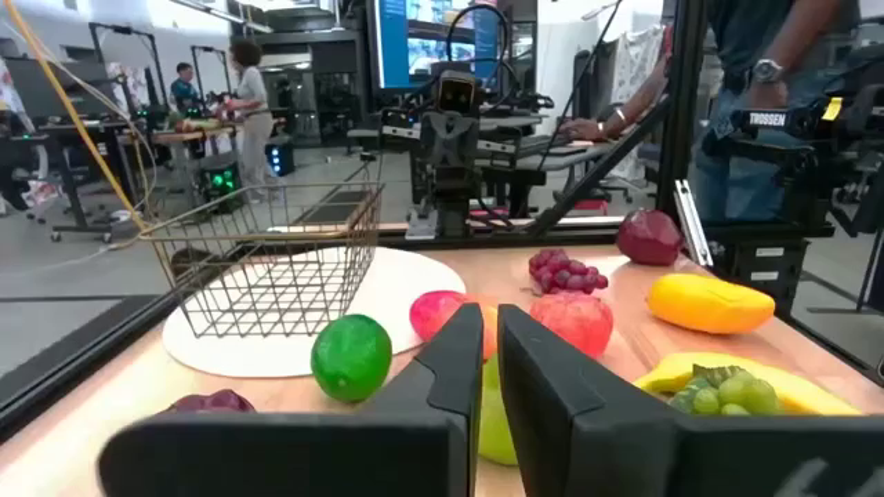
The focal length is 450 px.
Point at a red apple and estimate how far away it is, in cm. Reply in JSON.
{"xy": [572, 312], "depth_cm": 40.4}
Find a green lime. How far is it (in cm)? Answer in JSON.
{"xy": [351, 356], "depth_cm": 35.3}
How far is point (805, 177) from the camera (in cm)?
73.6
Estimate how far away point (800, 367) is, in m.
0.403
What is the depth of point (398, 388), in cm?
6.6
